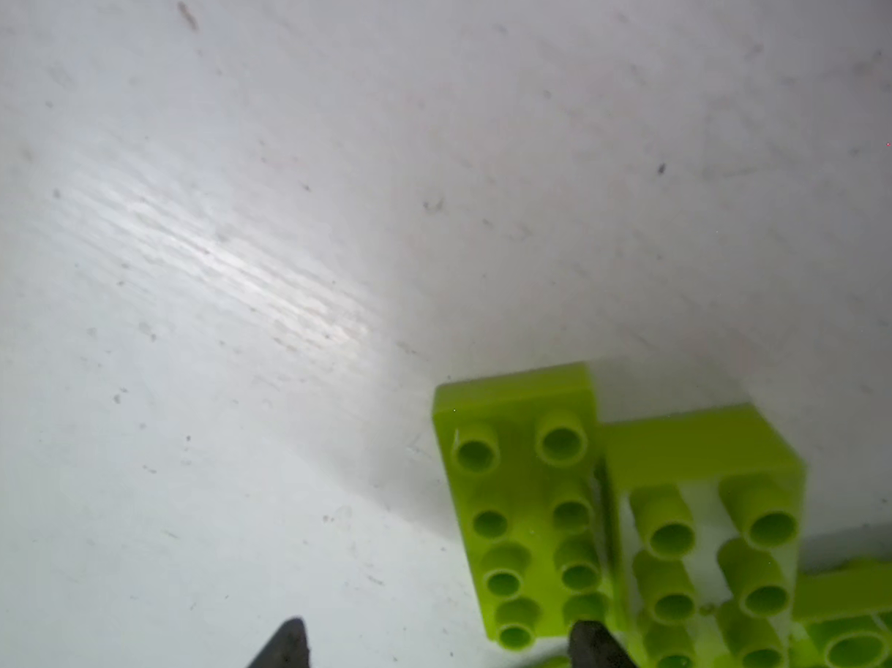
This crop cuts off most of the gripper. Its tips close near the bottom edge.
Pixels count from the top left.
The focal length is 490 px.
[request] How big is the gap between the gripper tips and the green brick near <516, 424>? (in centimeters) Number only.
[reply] 4.3
